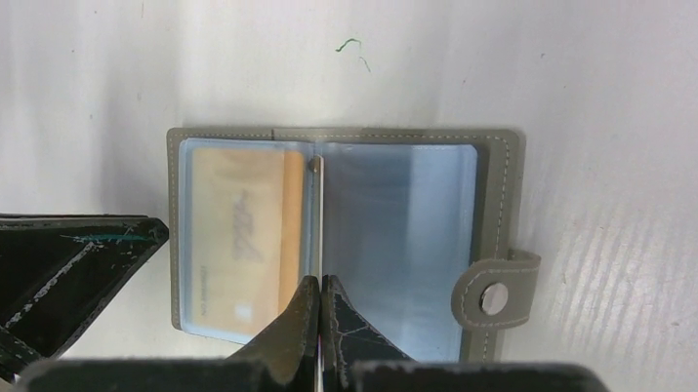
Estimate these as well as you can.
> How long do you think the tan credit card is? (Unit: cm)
about 8.7 centimetres
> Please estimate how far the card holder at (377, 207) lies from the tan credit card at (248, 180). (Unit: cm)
about 5.9 centimetres
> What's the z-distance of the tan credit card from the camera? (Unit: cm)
about 18.8 centimetres
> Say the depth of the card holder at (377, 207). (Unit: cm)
about 17.3 centimetres
